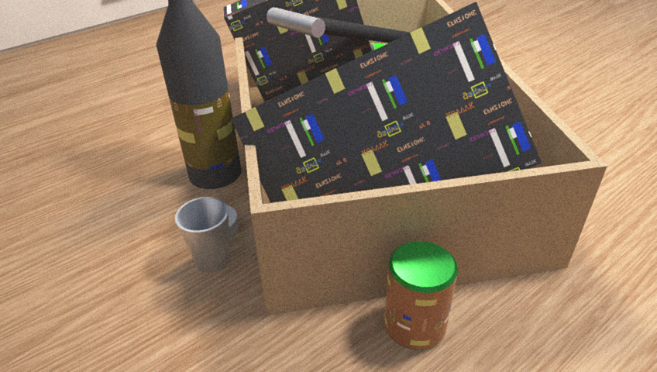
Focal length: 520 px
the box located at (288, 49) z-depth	913 mm
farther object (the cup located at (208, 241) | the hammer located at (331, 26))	the hammer
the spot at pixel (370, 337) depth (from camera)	616 mm
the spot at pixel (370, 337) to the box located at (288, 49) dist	527 mm
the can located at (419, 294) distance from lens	535 mm
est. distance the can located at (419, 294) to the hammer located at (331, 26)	477 mm
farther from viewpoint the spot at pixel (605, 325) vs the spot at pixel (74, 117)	the spot at pixel (74, 117)
